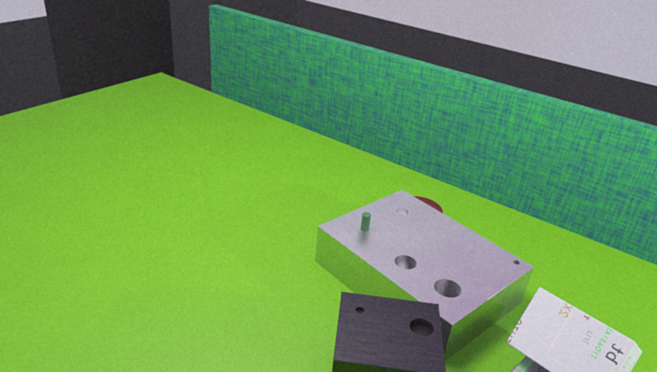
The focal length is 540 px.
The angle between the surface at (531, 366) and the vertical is 90°.
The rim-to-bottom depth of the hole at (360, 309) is 0.4 centimeters.
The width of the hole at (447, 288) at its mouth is 2.5 centimeters.
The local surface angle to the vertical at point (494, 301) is 0°.
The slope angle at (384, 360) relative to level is 0°.
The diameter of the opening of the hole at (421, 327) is 1.9 centimeters.
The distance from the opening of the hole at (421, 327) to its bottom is 0.7 centimeters.
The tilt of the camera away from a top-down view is 59°.
